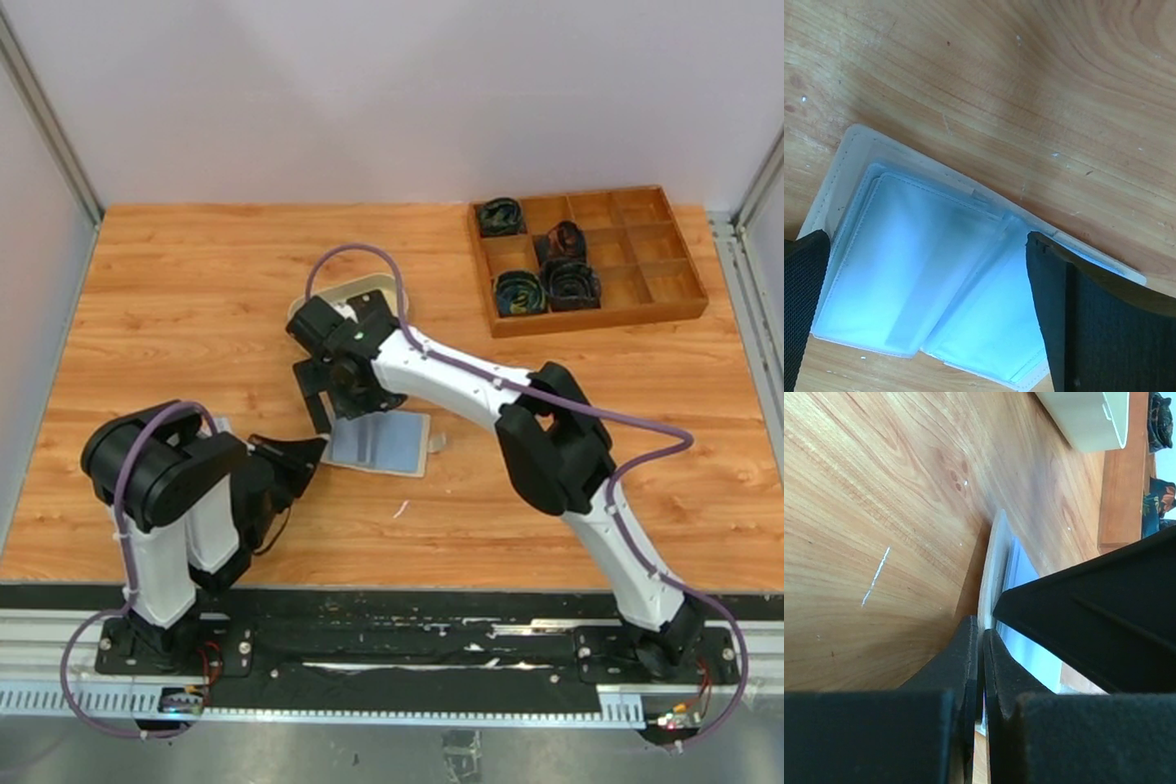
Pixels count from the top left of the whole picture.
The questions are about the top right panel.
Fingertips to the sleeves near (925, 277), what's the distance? 0.031 metres
